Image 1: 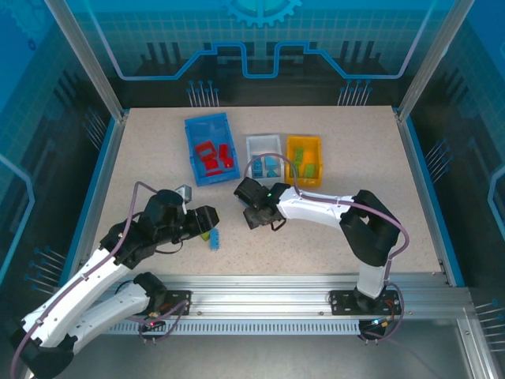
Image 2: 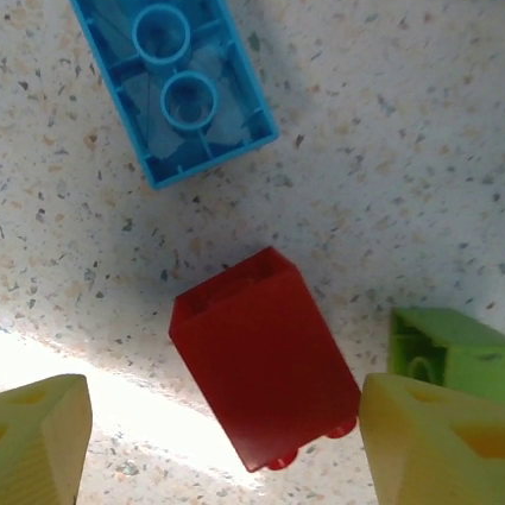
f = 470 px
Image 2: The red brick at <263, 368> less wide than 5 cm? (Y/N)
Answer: Y.
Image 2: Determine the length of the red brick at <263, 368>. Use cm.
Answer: ~4.6 cm.
